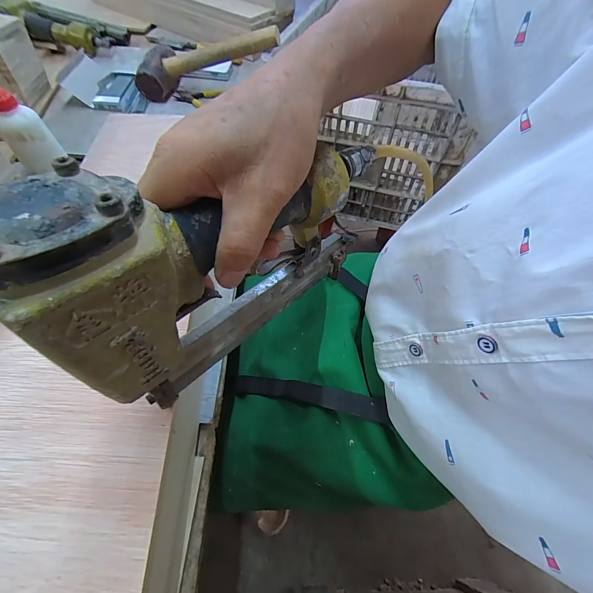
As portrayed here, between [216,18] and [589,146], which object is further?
[216,18]

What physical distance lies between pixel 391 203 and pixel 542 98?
513mm

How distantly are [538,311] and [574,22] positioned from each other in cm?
17.5

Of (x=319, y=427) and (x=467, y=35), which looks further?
(x=319, y=427)

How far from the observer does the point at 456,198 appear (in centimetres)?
23.0

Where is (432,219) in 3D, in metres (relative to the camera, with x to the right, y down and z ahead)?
(0.111, -0.063, 0.244)

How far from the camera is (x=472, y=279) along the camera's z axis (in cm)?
20.7

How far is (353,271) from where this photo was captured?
1.400ft

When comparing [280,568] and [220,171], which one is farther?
[280,568]

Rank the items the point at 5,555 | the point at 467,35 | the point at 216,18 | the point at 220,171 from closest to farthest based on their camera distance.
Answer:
1. the point at 220,171
2. the point at 5,555
3. the point at 467,35
4. the point at 216,18

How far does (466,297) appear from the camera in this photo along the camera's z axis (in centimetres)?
21.1

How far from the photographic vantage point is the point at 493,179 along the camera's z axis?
0.208m

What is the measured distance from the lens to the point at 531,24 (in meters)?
0.188

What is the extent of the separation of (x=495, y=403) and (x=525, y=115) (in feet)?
0.614

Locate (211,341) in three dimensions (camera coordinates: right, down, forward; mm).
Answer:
(-61, 32, 217)

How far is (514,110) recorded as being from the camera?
0.210 metres

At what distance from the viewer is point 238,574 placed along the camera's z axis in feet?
2.449

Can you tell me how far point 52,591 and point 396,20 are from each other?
408 millimetres

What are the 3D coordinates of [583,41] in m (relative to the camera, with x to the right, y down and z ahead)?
(0.171, -0.152, 0.178)

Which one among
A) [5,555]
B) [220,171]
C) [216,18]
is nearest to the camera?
[220,171]

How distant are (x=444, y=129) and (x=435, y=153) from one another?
0.045 metres

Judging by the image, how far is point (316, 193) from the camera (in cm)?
18.8

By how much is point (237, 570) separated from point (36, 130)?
100.9 cm
